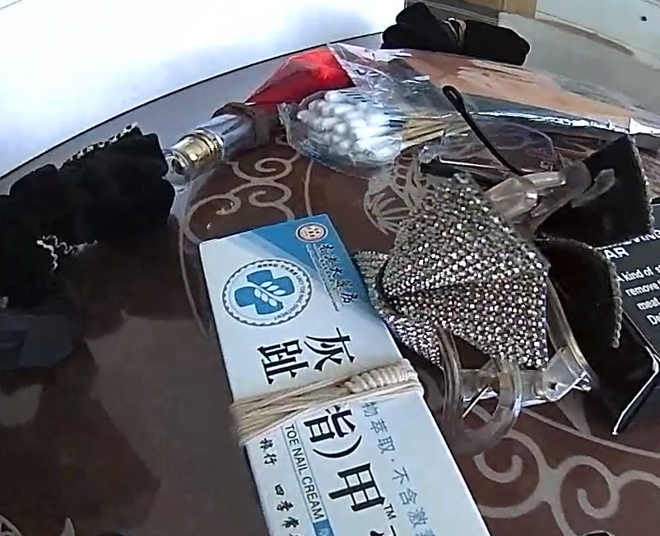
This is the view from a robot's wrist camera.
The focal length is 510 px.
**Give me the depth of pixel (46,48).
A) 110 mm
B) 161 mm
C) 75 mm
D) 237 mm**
D

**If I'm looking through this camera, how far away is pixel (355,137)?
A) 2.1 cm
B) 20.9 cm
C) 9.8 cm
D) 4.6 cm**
B

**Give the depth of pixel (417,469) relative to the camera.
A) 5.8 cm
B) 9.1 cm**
B

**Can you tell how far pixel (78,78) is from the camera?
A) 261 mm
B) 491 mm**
A

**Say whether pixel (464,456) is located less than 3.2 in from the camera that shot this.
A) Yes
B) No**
B

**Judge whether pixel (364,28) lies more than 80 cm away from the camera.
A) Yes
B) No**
B

